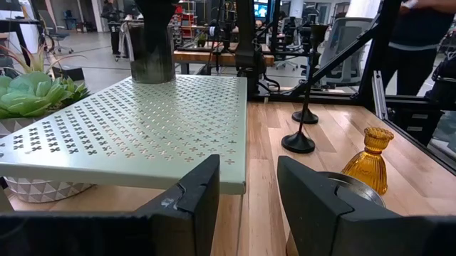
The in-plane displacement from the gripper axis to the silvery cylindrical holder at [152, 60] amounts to 13.6 centimeters left and 3.4 centimeters up.
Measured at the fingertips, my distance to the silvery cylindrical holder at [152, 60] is 32.7 centimeters.
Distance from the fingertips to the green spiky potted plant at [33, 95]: 31.3 centimeters.
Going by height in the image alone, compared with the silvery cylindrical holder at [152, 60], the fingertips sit lower.
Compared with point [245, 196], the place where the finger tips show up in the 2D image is higher.
